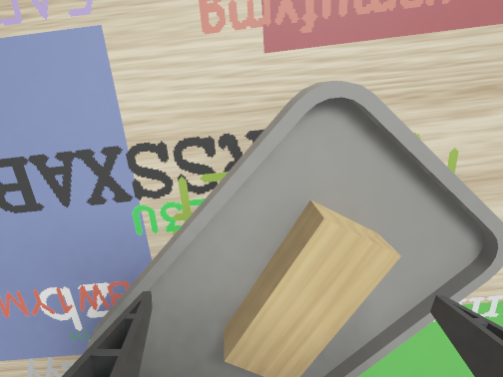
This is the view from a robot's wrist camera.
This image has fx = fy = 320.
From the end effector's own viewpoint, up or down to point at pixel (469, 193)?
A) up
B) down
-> A
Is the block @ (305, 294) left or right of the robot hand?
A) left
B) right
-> B
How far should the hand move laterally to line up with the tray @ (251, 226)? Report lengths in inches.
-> 0.4 inches to the left
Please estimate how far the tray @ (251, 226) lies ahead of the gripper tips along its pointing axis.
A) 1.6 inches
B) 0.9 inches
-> A
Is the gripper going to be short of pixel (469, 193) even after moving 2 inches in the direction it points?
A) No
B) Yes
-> A
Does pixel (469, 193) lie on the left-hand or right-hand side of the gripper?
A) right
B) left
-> A
